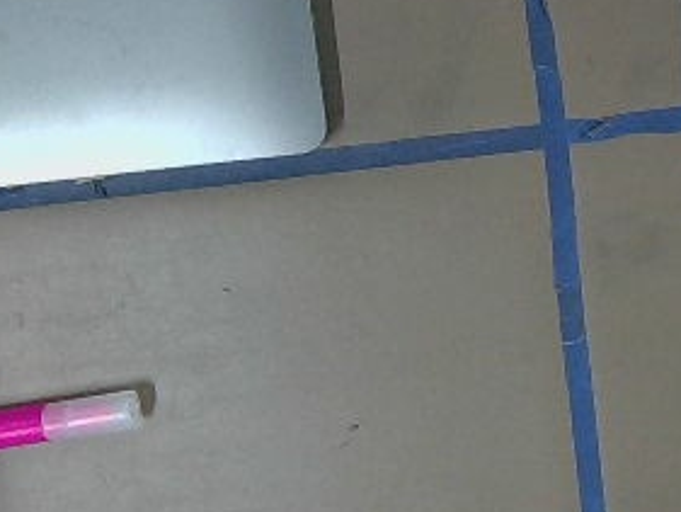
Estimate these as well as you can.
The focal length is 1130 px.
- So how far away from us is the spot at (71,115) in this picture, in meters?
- 0.452 meters.
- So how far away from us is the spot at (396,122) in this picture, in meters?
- 0.444 meters.
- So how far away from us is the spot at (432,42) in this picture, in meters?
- 0.437 meters.
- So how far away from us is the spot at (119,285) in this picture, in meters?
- 0.471 meters.
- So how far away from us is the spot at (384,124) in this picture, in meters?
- 0.445 meters.
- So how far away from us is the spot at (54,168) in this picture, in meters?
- 0.457 meters.
